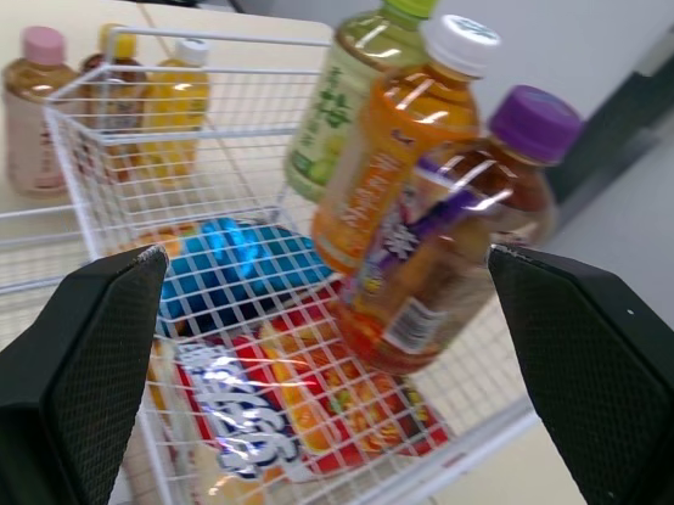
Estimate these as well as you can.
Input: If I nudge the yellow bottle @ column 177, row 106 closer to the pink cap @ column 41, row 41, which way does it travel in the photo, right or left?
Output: Left
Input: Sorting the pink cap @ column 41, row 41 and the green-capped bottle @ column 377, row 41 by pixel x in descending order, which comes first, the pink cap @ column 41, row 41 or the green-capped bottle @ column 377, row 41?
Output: The green-capped bottle
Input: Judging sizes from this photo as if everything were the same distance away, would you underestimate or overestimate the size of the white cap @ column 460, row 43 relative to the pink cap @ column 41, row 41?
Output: Overestimate
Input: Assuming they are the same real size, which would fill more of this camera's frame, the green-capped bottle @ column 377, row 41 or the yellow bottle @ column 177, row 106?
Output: The green-capped bottle
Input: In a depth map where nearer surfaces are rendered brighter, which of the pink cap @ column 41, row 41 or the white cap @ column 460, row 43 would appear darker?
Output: The pink cap
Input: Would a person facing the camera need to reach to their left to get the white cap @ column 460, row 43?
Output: Yes
